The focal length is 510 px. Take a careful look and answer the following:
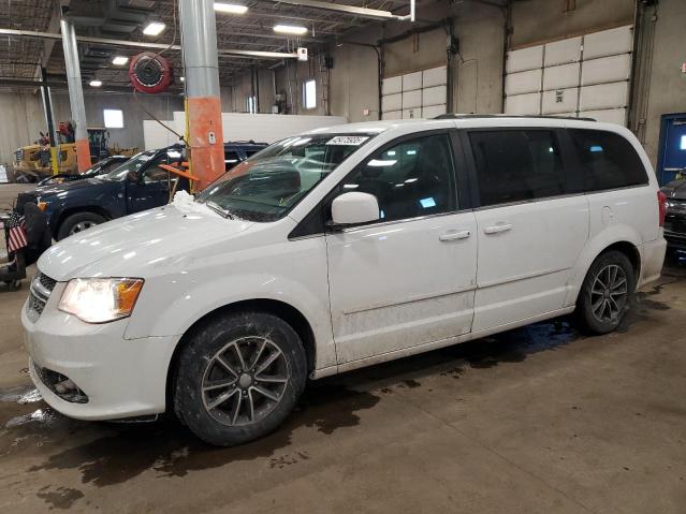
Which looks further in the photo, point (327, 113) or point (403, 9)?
point (327, 113)

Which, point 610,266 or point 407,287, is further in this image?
point 610,266

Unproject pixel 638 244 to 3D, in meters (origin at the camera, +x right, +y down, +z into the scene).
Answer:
(2.36, -0.10, 4.08)

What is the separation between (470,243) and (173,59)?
2378 cm

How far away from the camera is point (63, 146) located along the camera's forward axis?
2185cm

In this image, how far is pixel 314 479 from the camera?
94.2 inches

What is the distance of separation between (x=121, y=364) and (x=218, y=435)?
62cm

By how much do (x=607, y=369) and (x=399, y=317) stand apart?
5.46ft

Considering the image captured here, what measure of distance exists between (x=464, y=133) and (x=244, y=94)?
88.1ft

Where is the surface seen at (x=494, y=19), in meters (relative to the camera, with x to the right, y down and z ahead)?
(3.95, -6.19, 13.33)

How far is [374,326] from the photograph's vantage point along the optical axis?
2939 millimetres

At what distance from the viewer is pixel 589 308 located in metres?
4.01

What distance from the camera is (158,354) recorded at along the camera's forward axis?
2.37 meters

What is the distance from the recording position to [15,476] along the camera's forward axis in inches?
96.8

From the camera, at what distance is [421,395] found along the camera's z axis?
10.6 ft

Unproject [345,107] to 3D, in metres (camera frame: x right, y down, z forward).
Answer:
(0.08, -5.68, 19.46)

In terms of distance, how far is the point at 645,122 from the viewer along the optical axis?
10.7 m

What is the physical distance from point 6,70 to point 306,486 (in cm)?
3263

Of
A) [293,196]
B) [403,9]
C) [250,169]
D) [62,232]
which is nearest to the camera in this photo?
[293,196]

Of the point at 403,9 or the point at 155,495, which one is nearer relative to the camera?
the point at 155,495

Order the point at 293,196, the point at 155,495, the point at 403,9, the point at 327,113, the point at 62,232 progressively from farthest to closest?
1. the point at 327,113
2. the point at 403,9
3. the point at 62,232
4. the point at 293,196
5. the point at 155,495

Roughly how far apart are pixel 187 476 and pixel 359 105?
17.5 meters

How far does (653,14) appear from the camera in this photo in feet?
33.4
